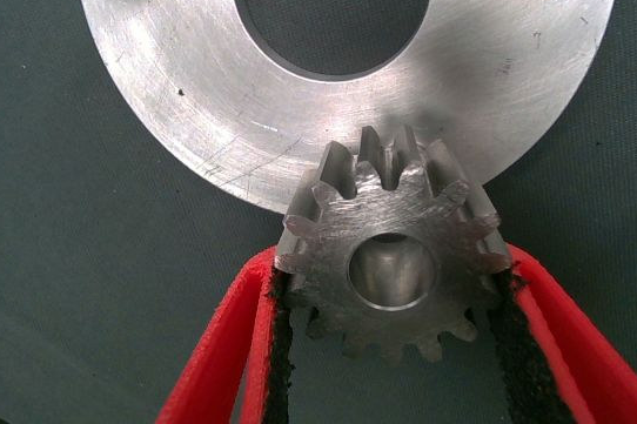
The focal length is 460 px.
Can I get the width of the planetary gear at (390, 254)?
(A) 4.0 cm
(B) 14.7 cm
(C) 9.5 cm
(D) 6.2 cm
A
Which sits closer to the camera, the silver disc at (520, 83) or the planetary gear at (390, 254), in this frame?
(A) the planetary gear
(B) the silver disc
A
